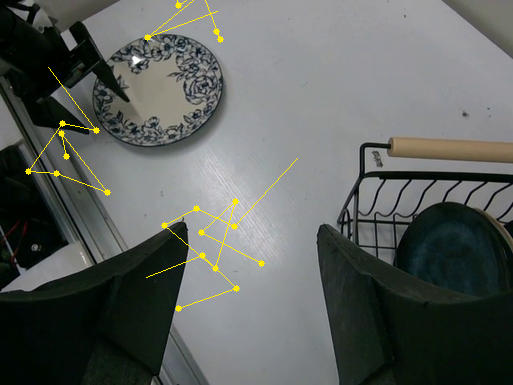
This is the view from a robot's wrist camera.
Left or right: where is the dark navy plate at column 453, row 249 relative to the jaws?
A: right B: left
A

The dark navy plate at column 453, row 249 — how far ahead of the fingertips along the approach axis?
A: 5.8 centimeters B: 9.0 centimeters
B

